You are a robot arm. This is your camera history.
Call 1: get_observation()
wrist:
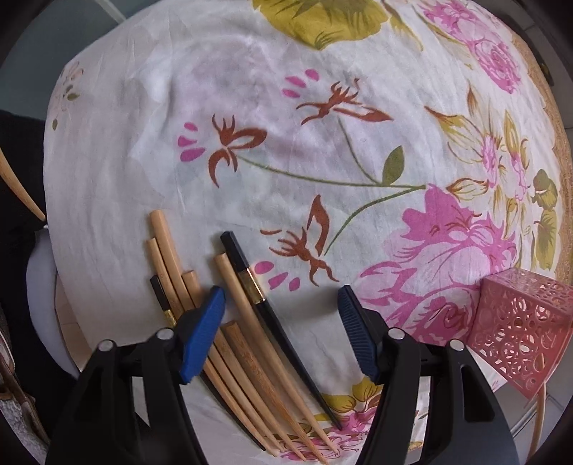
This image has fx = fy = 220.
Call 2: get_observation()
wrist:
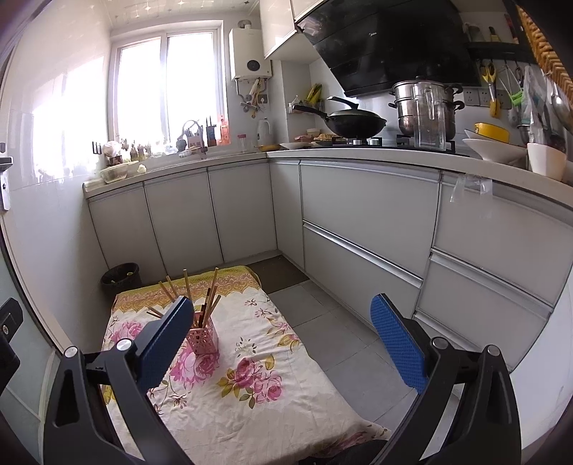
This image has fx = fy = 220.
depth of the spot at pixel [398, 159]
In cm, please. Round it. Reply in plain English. About 53 cm.
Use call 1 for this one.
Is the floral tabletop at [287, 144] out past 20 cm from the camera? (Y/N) N
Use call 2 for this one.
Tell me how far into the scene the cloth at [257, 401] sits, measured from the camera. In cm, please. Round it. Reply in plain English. It's about 38 cm away.
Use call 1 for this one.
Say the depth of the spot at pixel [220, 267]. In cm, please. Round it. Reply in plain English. 11 cm, roughly.
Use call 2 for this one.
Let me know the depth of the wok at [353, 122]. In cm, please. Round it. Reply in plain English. The camera is 89 cm from the wok at [353, 122].
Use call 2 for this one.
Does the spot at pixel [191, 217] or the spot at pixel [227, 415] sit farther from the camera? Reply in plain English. The spot at pixel [191, 217] sits farther back.
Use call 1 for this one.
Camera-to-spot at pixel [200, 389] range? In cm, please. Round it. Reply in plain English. The camera is 13 cm from the spot at pixel [200, 389].
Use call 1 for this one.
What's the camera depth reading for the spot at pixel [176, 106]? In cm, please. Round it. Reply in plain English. Somewhere near 10 cm.
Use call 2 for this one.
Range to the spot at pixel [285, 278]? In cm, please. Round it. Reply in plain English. Depth: 139 cm.
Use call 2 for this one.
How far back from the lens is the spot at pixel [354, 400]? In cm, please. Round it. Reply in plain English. Somewhere near 59 cm.
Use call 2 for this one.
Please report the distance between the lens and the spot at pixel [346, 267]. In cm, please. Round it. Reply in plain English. Approximately 92 cm.
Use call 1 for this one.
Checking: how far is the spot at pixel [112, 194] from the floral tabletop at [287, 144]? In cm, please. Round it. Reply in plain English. Just about 11 cm.
